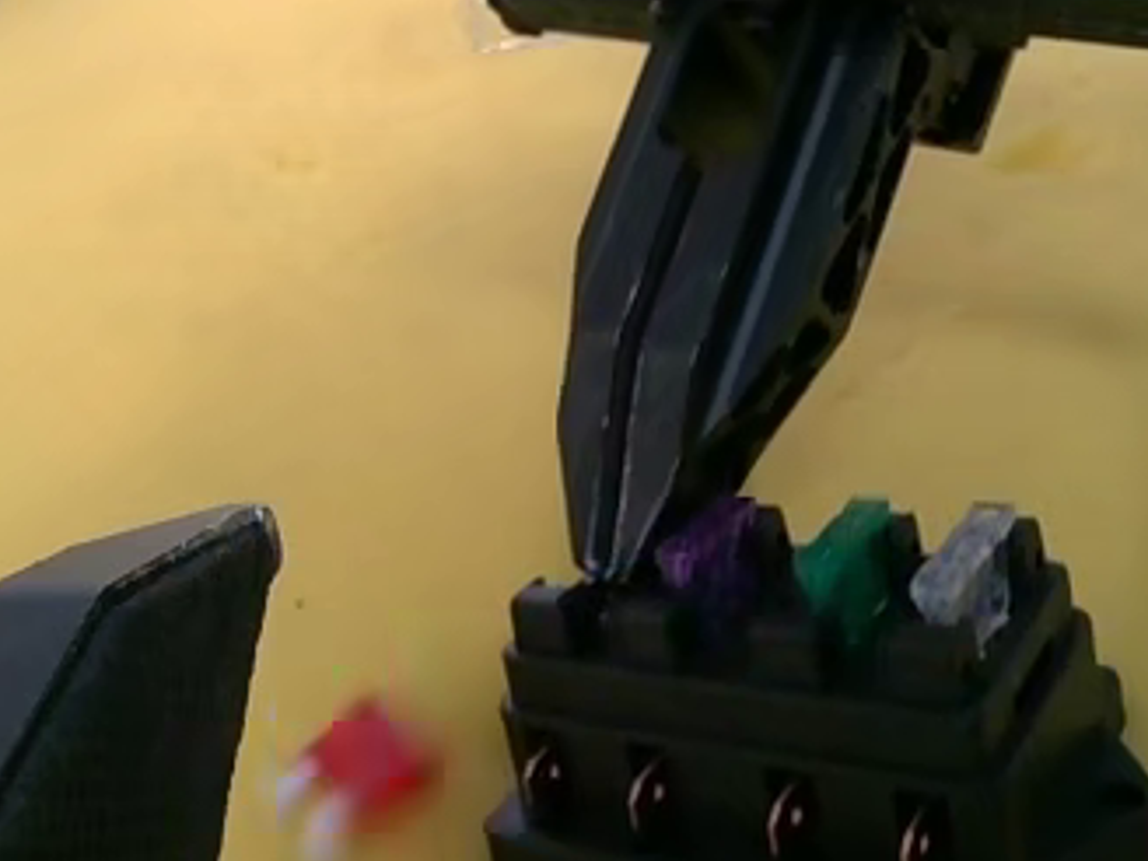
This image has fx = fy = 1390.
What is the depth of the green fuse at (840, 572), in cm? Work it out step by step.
Actual span ≈ 1.0 cm
Edge pixels: (795, 571), (886, 575)
Span in the image = √((886 - 795)² + (575 - 571)²) = 91 px
Distance from the camera = focal length × actual span / span in the image = 1390 × 1.0 / 91 = 15.3 cm
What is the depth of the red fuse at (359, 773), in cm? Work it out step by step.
Actual span ≈ 1.8 cm
Edge pixels: (305, 828), (404, 729)
Span in the image = √((404 - 305)² + (828 - 729)²) = 140 px
Distance from the camera = focal length × actual span / span in the image = 1390 × 1.8 / 140 = 17.9 cm
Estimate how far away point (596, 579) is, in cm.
16.9
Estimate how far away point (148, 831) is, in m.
0.076
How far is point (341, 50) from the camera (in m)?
0.376
